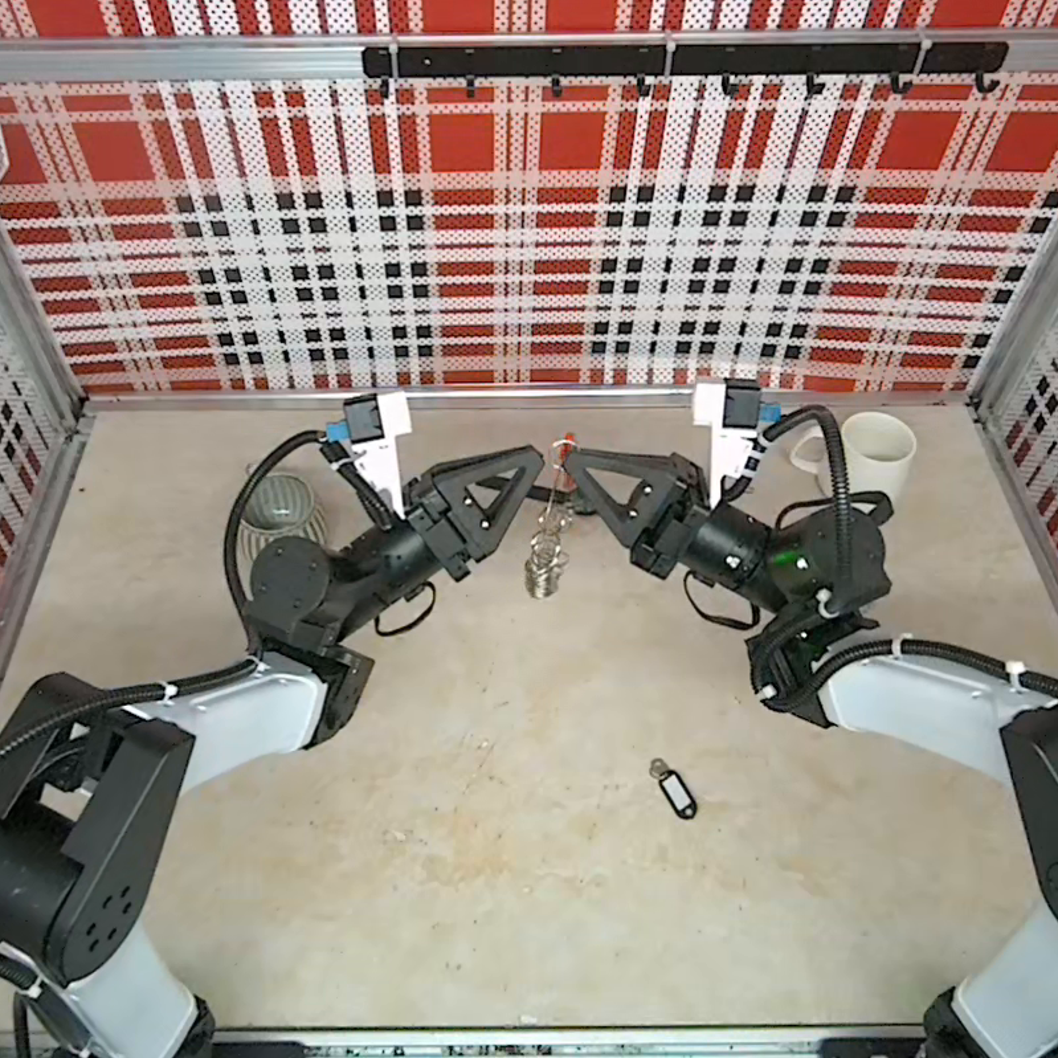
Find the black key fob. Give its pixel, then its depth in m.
(669, 781), 0.909 m
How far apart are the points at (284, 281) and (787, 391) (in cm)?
66.3
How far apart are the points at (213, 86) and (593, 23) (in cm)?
38.0
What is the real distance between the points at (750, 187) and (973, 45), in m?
0.247
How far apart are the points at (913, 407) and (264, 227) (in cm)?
84.6
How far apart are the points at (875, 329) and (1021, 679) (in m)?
0.777
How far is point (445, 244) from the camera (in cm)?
113.3
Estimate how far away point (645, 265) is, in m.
1.161
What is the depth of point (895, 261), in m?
1.144
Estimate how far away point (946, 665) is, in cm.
59.2
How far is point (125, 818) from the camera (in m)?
0.471
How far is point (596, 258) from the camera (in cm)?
115.5
